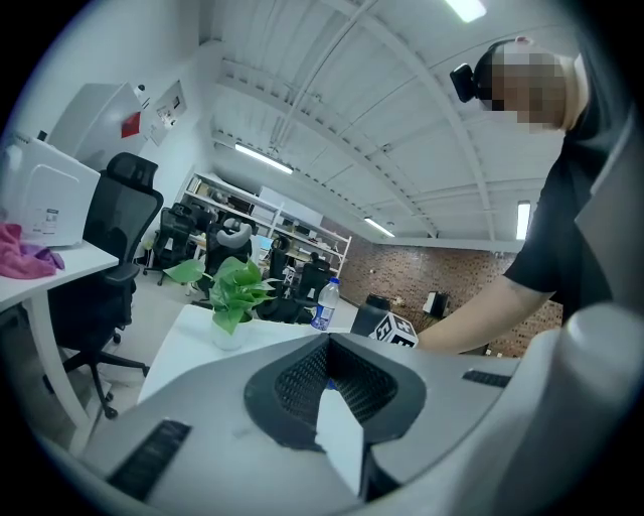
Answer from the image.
How far into the scene is the spot at x=419, y=209, counting from the camera? Answer: Depth: 3.08 metres.
Checking: how far is the spot at x=443, y=195 from my camera right now? Answer: 2.28 metres from the camera.
Depth-wise, which is further back, the spot at x=221, y=181 or the spot at x=232, y=248? Answer: I think the spot at x=221, y=181.
